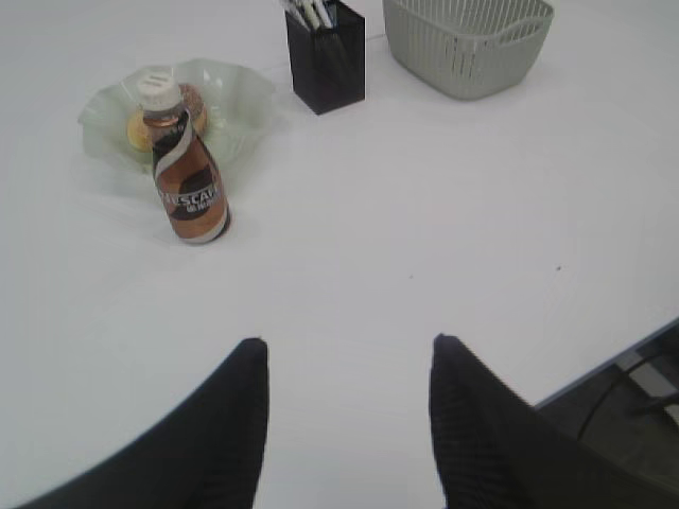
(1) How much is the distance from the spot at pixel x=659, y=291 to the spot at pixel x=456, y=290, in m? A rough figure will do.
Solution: Roughly 0.17 m.
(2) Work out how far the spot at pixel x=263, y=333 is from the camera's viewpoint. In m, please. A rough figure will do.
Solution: Roughly 0.44 m.
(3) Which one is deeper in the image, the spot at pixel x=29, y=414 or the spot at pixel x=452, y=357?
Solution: The spot at pixel x=29, y=414.
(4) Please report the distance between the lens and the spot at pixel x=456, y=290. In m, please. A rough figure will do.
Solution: Roughly 0.46 m.
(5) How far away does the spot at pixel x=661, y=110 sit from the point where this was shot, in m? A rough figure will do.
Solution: Roughly 0.63 m.
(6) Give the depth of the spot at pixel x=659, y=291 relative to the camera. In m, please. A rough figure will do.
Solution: Roughly 0.45 m.
